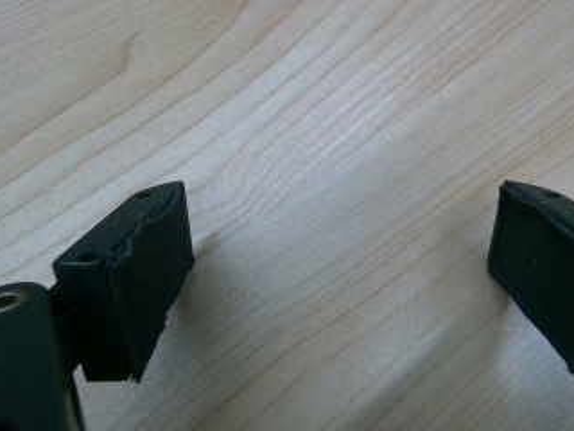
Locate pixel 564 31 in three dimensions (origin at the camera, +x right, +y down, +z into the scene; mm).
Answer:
(98, -65, 130)

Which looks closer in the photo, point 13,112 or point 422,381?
point 422,381

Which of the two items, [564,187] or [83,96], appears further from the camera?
[83,96]

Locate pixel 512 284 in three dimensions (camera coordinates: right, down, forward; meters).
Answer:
(0.051, 0.016, 0.085)

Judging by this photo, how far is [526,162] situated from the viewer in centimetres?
11.0

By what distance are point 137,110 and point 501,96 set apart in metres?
0.116

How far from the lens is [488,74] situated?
124 millimetres

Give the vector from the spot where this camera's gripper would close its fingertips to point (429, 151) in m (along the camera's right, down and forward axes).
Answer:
(0.025, -0.021, 0.003)

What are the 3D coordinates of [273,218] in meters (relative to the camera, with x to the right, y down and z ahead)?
(-0.004, 0.001, 0.109)

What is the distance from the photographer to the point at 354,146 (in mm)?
116

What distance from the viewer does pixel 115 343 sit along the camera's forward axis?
67 mm

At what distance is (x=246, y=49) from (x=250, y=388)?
10.6cm

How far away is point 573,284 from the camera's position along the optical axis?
0.066 meters

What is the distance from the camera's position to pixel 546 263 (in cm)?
7.2

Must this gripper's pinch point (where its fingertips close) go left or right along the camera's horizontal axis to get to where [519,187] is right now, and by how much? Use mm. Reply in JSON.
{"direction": "right", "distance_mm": 34}

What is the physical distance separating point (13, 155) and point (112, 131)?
0.029 m

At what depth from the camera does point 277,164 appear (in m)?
0.115

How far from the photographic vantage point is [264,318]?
98mm

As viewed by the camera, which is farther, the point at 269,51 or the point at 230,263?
the point at 269,51

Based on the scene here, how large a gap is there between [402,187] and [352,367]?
51 millimetres

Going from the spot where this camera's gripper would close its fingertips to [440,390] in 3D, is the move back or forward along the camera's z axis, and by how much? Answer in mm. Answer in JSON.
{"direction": "back", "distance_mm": 22}

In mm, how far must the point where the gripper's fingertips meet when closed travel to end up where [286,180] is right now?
22

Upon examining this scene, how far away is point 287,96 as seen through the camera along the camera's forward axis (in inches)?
4.91

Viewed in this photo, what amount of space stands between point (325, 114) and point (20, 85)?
9.9cm

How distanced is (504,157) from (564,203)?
1.63 inches

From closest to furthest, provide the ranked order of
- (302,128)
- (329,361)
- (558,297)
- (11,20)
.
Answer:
(558,297) < (329,361) < (302,128) < (11,20)

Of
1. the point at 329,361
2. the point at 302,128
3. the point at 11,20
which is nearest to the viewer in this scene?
the point at 329,361
